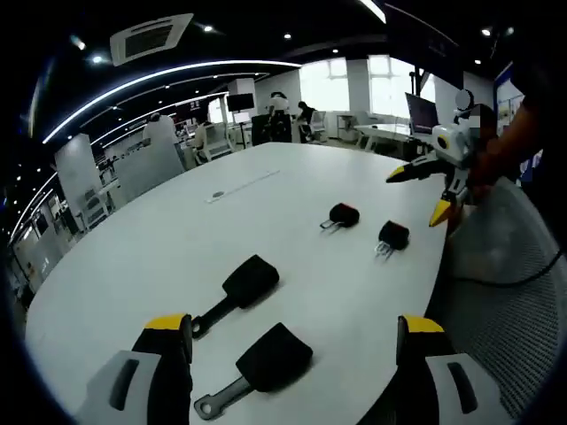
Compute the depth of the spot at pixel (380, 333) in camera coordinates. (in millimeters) Roughly 179 millimetres from the viewpoint.
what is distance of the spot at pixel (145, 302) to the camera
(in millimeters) It's about 223 millimetres away.
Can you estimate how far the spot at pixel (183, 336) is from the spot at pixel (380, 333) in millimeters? Approximately 206 millimetres.
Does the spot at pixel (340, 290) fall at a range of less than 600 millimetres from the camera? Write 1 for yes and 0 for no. 1
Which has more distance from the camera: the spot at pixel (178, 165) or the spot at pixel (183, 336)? That's the spot at pixel (178, 165).
